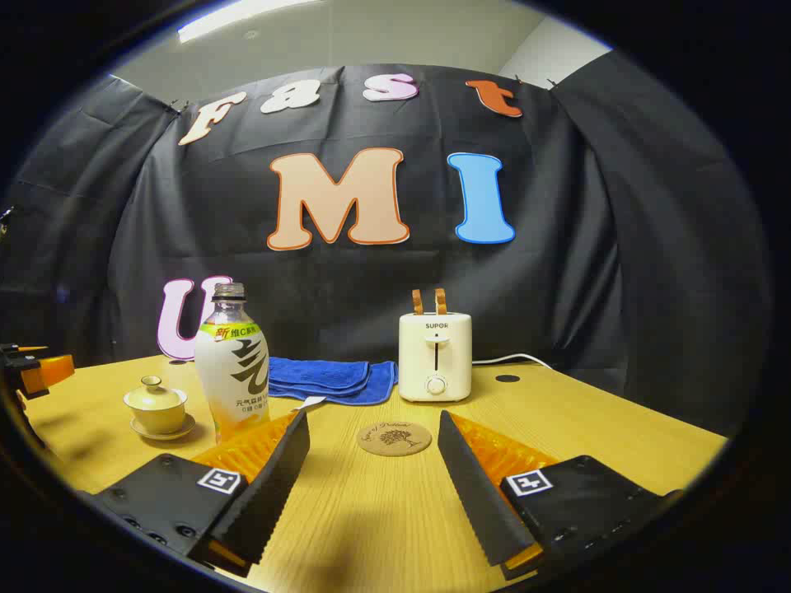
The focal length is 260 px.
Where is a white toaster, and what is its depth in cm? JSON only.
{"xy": [432, 334], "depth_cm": 44.9}
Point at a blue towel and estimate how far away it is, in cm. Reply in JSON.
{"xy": [381, 371], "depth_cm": 61.5}
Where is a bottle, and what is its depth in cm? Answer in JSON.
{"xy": [231, 348], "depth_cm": 18.4}
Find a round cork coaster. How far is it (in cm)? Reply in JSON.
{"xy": [392, 439], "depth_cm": 31.1}
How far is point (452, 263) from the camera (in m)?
0.698
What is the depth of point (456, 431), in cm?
12.2
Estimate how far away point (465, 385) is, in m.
0.428
